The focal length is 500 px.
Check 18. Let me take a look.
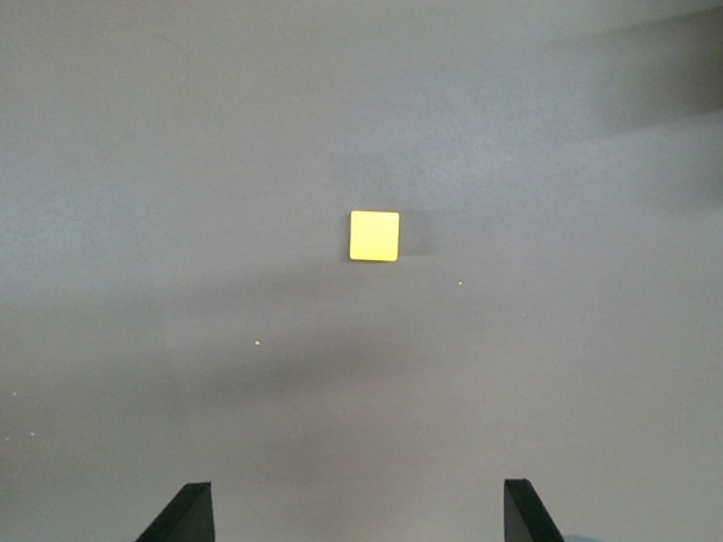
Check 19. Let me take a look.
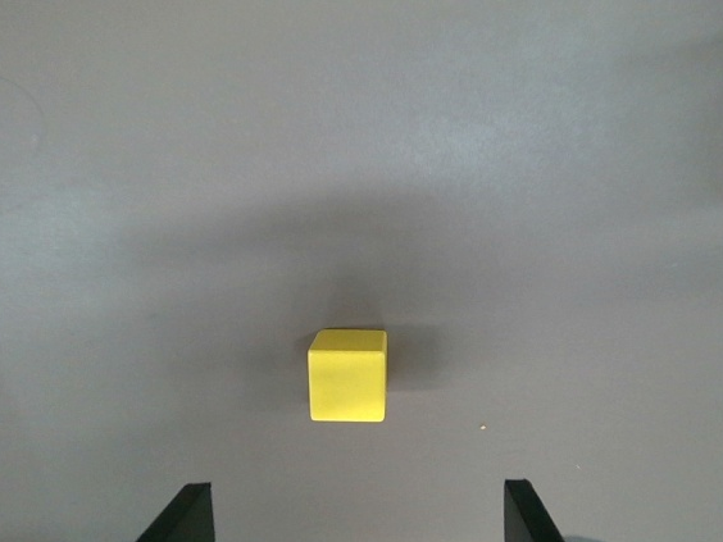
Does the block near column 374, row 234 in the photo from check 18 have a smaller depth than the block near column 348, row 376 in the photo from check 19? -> no
